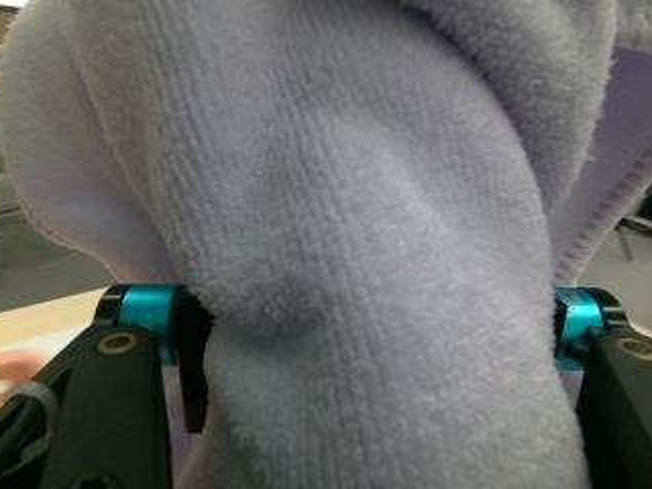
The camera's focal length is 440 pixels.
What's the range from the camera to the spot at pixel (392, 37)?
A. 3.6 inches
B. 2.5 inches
B
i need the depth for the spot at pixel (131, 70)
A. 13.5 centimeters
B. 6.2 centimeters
B
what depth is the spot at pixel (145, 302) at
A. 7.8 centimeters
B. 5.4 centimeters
A
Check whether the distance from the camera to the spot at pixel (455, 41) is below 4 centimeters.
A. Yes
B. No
B
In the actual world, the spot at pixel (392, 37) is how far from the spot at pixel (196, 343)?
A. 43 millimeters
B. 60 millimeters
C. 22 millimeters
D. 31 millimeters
B
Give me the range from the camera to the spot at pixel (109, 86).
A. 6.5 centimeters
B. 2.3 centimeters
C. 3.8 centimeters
A
